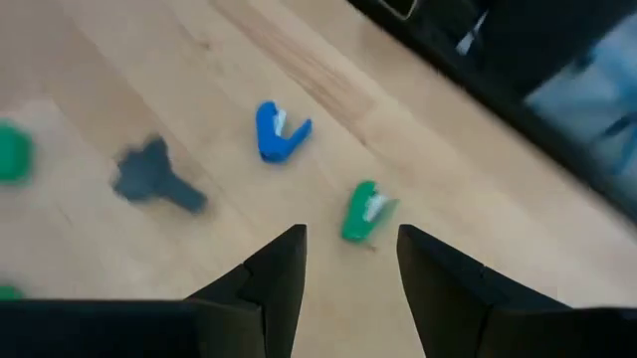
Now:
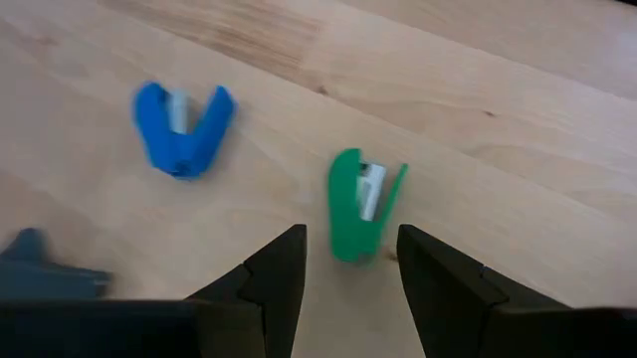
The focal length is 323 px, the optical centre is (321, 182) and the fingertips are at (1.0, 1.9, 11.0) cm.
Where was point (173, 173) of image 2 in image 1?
[266, 157]
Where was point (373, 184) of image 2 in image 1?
[377, 204]
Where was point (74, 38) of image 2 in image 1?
[223, 51]
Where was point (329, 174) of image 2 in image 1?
[354, 191]
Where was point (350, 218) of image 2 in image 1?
[357, 217]
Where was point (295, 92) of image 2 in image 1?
[347, 137]
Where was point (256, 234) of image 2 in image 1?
[300, 210]
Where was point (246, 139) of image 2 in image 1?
[310, 154]
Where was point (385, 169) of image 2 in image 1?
[387, 198]
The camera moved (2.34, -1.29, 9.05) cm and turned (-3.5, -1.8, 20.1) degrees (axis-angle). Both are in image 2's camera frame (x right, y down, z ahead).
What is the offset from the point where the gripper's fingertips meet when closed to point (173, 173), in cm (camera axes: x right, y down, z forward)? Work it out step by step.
Match in image 1: (266, 157)
Lens distortion: small
Without the rotation = (266, 157) rotated by (3.5, 1.8, -20.1) degrees = (267, 156)
Shift in x = 267 - 173 = 94 px
Pixels from centre = 267 - 321 = -54 px
Depth = (focal length * move right - pixels from centre * move ahead) / shift = (323 * 2.34 - (-54) * 9.05) / 94 = (755.82 - (-488.7)) / 94 = 1244.52 / 94 = 13.2 cm
Right of the camera = (x - centre x) * depth / focal length = (173 - 321) * 13.2 / 323 = -6.0 cm
Down from the camera = (y - centre y) * depth / focal length = (173 - 182) * 13.2 / 323 = -0.4 cm
Offset = (right, down, depth) - fingertips = (-6.0, -0.4, 13.2) - (1.0, 1.9, 11.0) = (-7.0, -2.3, 2.2) cm
Is that point where the fingertips would close? no
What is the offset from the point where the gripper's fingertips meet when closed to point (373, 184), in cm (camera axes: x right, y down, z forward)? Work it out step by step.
Match in image 1: (377, 204)
Lens distortion: small
Without the rotation = (377, 204) rotated by (3.5, 1.8, -20.1) degrees = (388, 162)
Shift in y = 162 - 184 = -22 px
Pixels from centre = 162 - 182 = -20 px
Depth = (focal length * move down - pixels from centre * move ahead) / shift = (323 * (-1.29) - (-20) * 9.05) / (-22) = (-416.67 - (-181)) / (-22) = -235.67 / (-22) = 10.7 cm
Right of the camera = (x - centre x) * depth / focal length = (373 - 321) * 10.7 / 323 = 1.7 cm
Down from the camera = (y - centre y) * depth / focal length = (184 - 182) * 10.7 / 323 = 0.1 cm
Offset = (right, down, depth) - fingertips = (1.7, 0.1, 10.7) - (1.0, 1.9, 11.0) = (0.7, -1.8, -0.3) cm
Is that point where the fingertips would close? no
